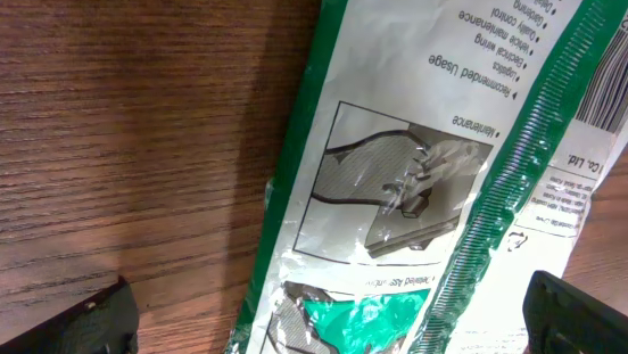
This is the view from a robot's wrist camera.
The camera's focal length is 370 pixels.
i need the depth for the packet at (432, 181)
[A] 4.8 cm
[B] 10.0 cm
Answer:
B
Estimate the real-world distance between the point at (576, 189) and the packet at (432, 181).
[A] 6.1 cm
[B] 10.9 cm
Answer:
A
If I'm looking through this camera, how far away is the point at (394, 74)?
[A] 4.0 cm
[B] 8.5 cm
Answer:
B
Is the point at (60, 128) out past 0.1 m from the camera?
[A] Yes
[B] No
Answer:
B
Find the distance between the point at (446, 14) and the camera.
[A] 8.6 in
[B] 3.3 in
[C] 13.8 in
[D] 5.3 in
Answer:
B
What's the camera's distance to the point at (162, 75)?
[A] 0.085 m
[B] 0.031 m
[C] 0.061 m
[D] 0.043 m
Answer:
A
